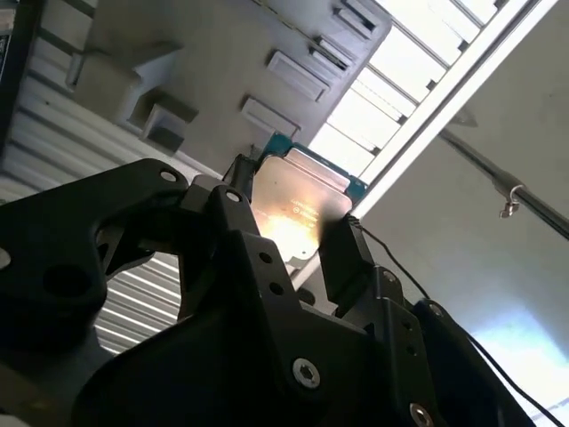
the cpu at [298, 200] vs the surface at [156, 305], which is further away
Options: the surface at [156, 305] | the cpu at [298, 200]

the surface at [156, 305]

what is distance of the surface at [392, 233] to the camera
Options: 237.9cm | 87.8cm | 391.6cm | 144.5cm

144.5cm

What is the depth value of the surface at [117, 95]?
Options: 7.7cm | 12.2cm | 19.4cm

19.4cm

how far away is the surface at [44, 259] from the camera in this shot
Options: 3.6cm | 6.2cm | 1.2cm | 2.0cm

6.2cm

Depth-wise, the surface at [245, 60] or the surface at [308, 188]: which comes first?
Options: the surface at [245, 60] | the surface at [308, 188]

the surface at [308, 188]

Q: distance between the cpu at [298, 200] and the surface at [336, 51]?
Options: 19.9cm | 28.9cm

19.9cm

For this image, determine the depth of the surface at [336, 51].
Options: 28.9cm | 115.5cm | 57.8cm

28.9cm

